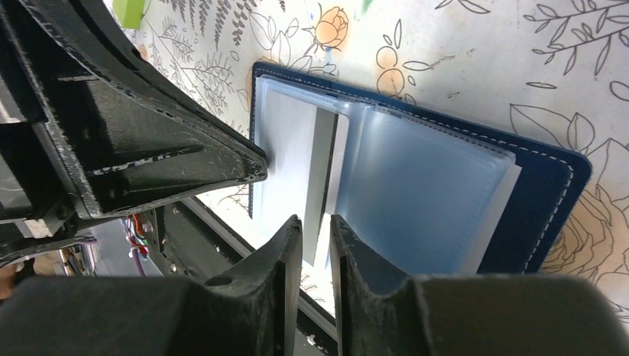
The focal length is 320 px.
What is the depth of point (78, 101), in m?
0.13
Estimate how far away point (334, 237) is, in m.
0.12
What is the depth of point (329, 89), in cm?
14.6
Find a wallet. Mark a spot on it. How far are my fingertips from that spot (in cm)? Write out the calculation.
Where the fingertips would meet: at (315, 221), depth: about 14.9 cm
Wallet: at (452, 192), depth: about 10.0 cm
Ahead = object depth - fingertip depth = 10.0 - 14.9 = -4.9 cm
Right of the fingertips: about 4.3 cm
Down from the fingertips: about -1.5 cm
Total distance = sqrt(ahead^2 + right^2 + down^2) = sqrt((-4.9)^2 + 4.3^2 + (-1.5)^2) = 6.7 cm
